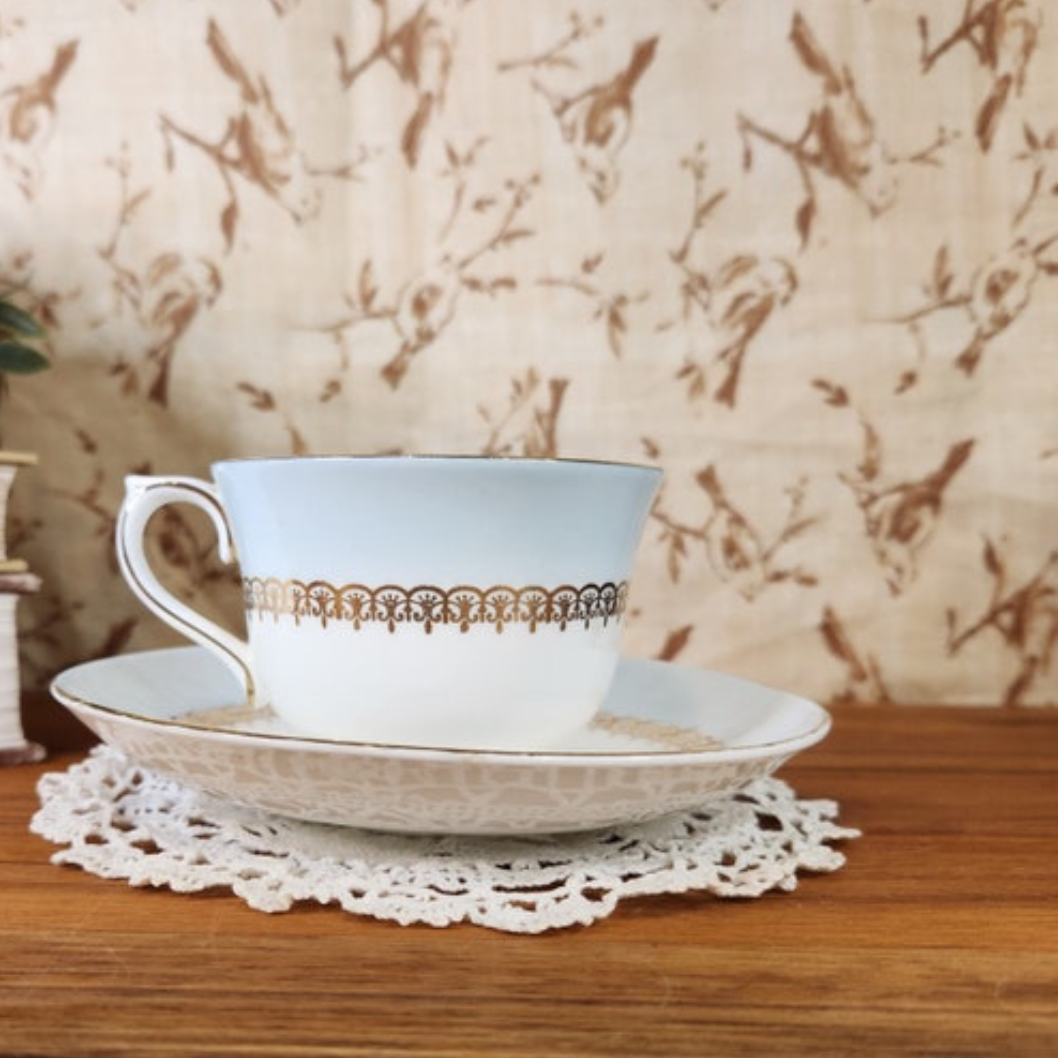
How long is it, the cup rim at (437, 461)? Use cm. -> 8.2 cm
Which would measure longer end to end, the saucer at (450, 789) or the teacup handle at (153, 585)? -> the saucer
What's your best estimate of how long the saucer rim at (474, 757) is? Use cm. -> 13.6 cm
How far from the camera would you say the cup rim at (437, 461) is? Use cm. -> 35.5 cm
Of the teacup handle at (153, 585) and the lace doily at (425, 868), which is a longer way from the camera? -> the teacup handle
